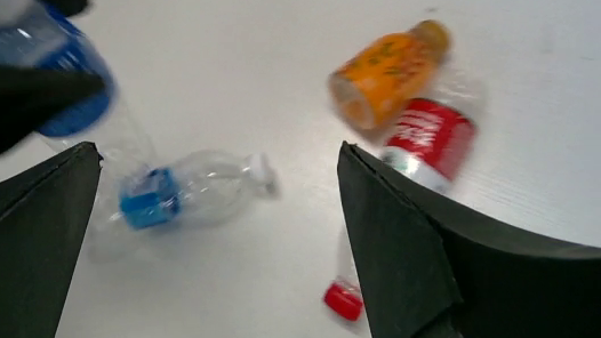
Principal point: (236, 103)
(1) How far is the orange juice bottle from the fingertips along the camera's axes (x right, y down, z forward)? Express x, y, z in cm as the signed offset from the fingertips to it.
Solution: [12.4, -3.2, 24.0]
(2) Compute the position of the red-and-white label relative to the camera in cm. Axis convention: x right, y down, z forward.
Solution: [16.1, 2.7, 36.5]
